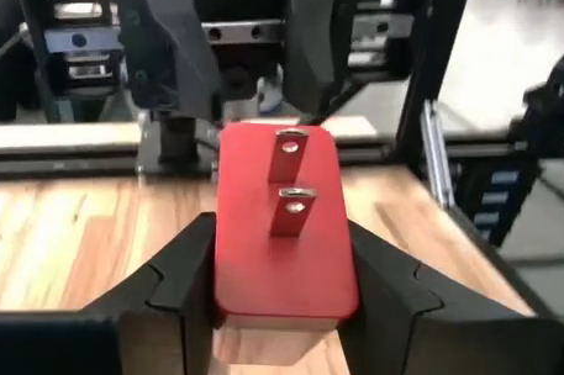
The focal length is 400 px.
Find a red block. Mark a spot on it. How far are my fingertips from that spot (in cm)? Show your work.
Where the fingertips would meet: pixel (270, 238), depth ≈ 11.0 cm
Red block: pixel (284, 275), depth ≈ 7.9 cm
Forward = object depth - fingertip depth = 7.9 - 11.0 = -3.1 cm
Right of the fingertips ≈ 0.0 cm
Down from the fingertips ≈ 0.2 cm
Total distance = sqrt(forward^2 + right^2 + down^2) = sqrt((-3.1)^2 + 0.0^2 + 0.2^2) = 3.1 cm
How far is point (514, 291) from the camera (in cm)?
42.4
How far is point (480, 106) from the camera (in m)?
2.570
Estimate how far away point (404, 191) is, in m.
0.580
